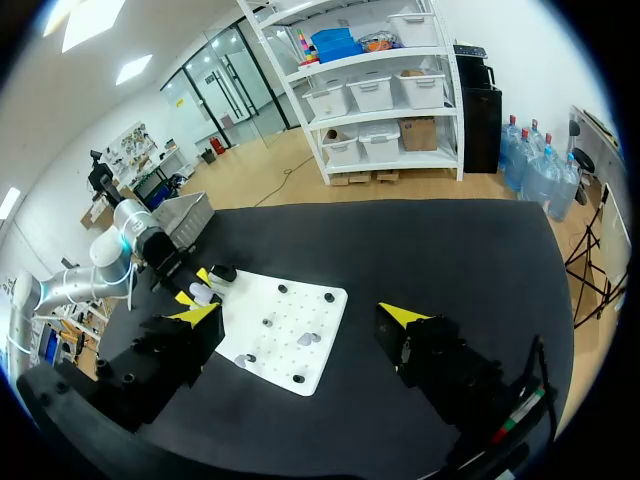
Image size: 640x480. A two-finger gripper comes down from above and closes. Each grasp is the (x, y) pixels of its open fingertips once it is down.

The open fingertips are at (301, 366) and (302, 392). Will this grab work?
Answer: Yes

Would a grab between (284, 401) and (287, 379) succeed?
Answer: No

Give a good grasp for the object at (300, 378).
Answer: [[300, 391], [301, 368]]

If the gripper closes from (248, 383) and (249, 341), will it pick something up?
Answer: Yes

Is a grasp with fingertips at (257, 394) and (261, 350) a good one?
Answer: No

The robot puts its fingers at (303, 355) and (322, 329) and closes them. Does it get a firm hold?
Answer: Yes

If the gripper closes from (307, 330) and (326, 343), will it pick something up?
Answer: Yes

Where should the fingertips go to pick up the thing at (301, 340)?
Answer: [[308, 361], [314, 323]]

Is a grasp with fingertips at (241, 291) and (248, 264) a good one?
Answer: No

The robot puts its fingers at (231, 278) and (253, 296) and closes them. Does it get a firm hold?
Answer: No

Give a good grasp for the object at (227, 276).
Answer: [[225, 290], [235, 263]]

